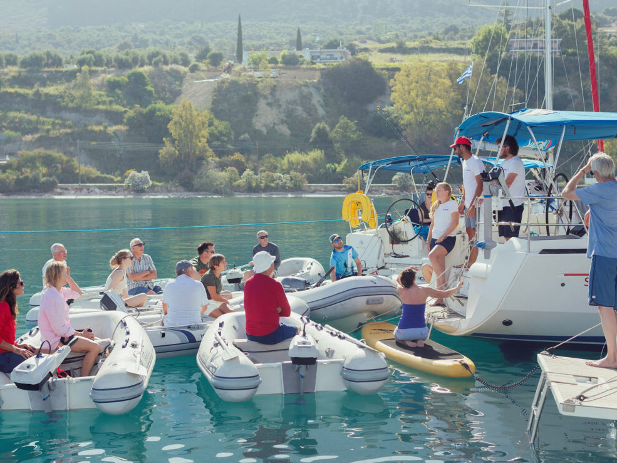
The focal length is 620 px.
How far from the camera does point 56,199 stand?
63324 millimetres

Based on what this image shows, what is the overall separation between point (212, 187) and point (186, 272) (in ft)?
209

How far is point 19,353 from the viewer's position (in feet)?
20.0

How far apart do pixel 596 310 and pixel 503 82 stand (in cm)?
7486

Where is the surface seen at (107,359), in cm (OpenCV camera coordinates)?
(-206, 131, 636)

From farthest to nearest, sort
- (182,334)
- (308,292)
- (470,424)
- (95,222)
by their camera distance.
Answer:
(95,222)
(308,292)
(182,334)
(470,424)

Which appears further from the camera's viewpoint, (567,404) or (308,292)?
(308,292)

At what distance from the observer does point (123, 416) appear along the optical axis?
6254mm

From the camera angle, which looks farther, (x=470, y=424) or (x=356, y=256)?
(x=356, y=256)

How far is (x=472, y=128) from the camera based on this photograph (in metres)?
9.51

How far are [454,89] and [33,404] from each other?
78.8m

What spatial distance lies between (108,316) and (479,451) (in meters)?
4.91

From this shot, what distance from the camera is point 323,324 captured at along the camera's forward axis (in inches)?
390

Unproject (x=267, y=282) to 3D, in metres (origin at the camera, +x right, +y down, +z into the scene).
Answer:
(-0.46, 0.57, 6.96)

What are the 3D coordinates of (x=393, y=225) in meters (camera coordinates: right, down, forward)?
(1.84, -0.14, 13.50)

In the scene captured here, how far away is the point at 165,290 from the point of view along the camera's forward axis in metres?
8.49

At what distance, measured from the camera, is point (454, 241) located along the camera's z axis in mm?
9077

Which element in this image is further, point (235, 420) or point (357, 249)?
point (357, 249)

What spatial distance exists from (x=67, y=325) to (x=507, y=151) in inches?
236

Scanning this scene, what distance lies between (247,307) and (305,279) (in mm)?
5140

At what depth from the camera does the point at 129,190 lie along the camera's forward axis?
70.7 m

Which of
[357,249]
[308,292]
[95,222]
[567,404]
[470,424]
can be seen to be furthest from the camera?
[95,222]

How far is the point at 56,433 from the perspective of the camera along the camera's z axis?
5.77m
